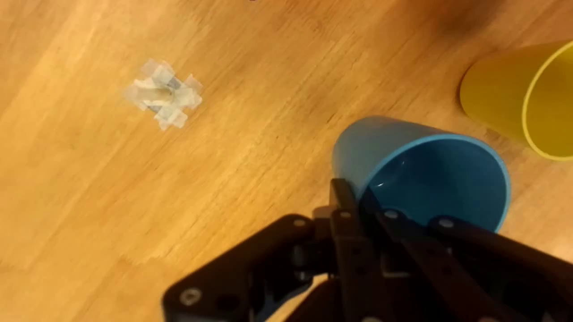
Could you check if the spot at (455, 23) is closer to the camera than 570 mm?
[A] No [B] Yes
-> B
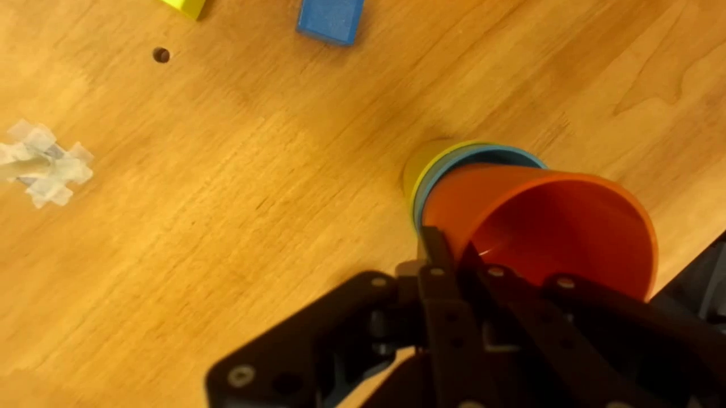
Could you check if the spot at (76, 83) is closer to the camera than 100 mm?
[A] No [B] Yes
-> A
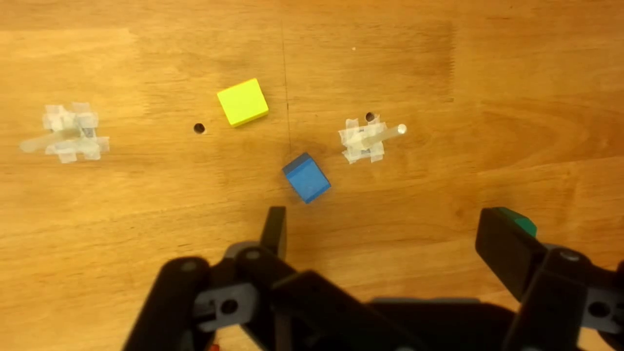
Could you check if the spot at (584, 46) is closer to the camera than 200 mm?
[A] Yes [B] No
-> B
